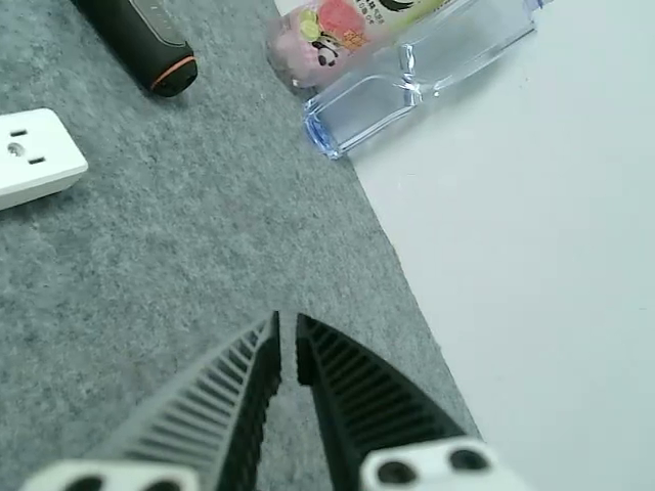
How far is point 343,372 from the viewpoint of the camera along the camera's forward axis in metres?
0.105

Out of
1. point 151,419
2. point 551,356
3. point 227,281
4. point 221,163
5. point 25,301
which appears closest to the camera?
point 151,419

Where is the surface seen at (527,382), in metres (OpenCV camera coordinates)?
(0.199, 0.134, 0.456)

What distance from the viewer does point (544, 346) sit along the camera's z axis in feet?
1.455

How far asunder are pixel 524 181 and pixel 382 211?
140mm

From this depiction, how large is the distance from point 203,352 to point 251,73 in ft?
0.850

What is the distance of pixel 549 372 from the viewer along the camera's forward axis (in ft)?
1.462

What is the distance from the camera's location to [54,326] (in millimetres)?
182

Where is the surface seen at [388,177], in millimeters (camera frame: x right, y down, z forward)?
(65, -72, 480)

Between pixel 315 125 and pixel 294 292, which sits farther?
pixel 315 125

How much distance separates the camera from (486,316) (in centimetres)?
46.2

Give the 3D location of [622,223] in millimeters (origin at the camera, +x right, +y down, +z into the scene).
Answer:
(255, -19, 397)

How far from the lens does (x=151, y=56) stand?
0.260 meters

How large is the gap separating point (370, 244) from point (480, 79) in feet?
0.598

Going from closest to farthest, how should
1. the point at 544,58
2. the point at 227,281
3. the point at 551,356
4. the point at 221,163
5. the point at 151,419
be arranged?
1. the point at 151,419
2. the point at 227,281
3. the point at 221,163
4. the point at 544,58
5. the point at 551,356

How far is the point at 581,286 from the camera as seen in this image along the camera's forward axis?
0.420 metres

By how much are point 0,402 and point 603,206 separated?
1.431 feet

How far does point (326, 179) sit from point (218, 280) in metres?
0.197

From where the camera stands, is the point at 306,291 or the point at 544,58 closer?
the point at 306,291

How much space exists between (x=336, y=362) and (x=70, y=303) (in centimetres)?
13.4

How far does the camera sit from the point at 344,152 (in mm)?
463

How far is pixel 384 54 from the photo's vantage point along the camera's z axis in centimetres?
40.4
